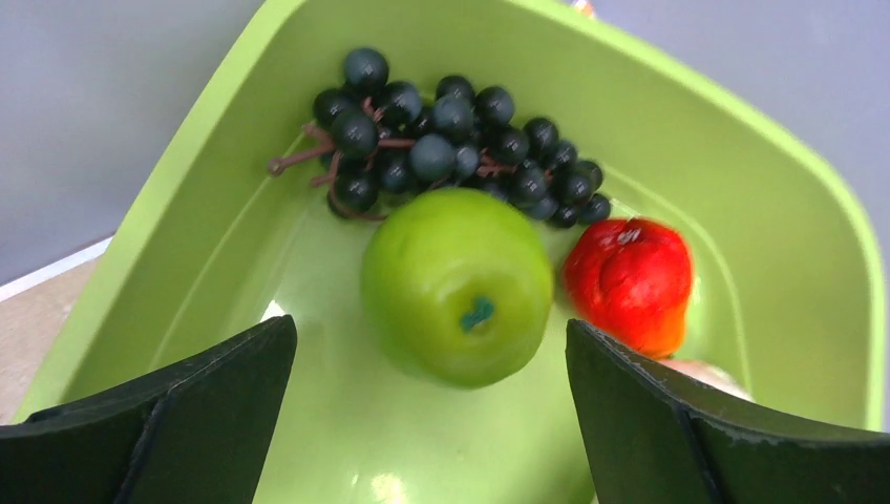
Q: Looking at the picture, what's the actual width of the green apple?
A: Around 7.4 centimetres.
